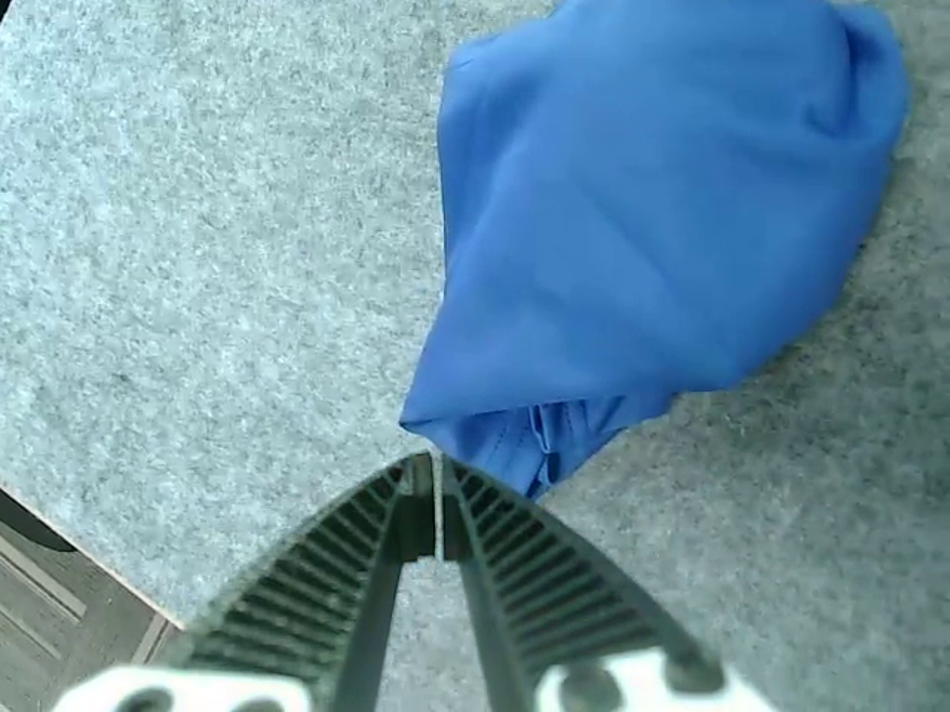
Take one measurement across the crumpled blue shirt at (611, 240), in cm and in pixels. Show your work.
Physical size ~ 13.2 cm
Edges: (444, 219), (846, 270)
Size in pixels = sqrt((846 - 444)**2 + (270 - 219)**2) = 405 px
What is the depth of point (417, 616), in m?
0.262
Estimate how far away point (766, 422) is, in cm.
23.5
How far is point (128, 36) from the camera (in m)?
0.316
